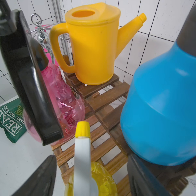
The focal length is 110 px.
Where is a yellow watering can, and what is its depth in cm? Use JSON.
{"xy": [92, 47], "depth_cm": 18.9}
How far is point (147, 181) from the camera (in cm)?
6.6
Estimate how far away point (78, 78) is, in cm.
26.0
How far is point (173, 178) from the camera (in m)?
0.131
